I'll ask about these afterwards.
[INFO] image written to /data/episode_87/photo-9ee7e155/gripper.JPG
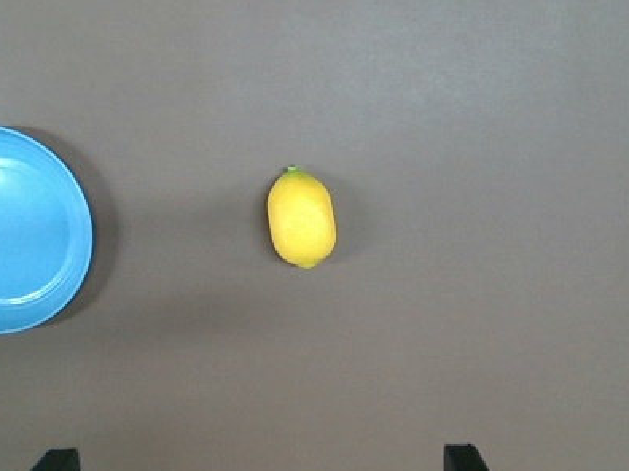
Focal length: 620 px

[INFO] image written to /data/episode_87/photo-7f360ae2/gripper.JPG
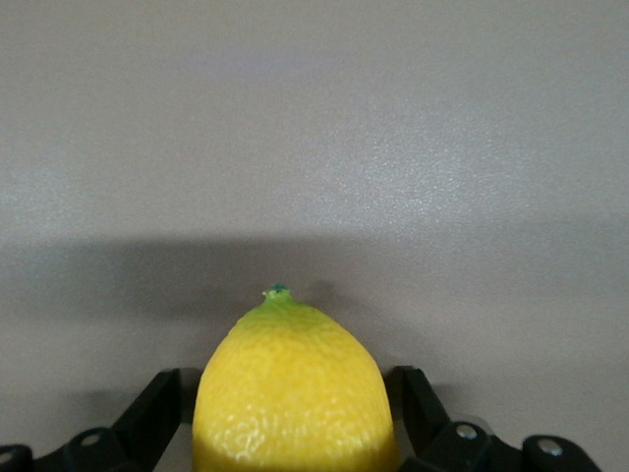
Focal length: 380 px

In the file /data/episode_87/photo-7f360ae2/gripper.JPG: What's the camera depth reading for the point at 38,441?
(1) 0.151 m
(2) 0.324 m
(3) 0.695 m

1

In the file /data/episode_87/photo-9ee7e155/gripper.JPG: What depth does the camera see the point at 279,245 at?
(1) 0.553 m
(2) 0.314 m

1

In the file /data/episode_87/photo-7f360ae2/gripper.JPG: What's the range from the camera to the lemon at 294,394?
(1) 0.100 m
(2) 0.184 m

1

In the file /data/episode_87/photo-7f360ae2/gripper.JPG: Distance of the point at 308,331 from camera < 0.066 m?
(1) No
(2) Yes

1

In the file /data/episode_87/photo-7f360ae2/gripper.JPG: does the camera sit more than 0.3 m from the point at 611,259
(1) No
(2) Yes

1

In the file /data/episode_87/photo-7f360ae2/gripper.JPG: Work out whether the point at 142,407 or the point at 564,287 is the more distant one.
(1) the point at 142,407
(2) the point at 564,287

2

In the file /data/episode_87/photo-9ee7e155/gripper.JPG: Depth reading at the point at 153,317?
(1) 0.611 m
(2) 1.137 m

1

